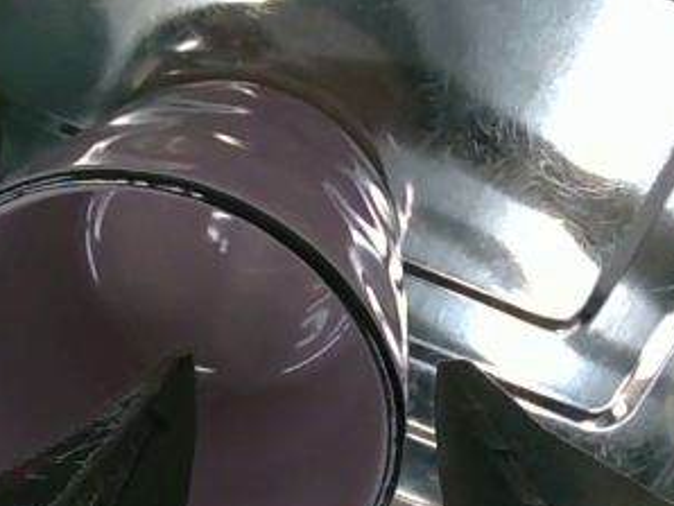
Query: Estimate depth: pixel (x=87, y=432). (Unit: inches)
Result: 4.3
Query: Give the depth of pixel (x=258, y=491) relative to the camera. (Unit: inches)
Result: 6.9
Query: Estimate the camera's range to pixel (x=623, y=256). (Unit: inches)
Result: 8.6
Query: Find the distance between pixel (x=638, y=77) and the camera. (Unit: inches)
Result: 7.9
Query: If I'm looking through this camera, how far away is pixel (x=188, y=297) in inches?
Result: 8.4
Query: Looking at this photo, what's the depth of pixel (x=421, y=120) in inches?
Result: 8.3
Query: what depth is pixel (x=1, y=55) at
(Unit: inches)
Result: 8.4
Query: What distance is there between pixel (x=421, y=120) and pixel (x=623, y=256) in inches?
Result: 2.4
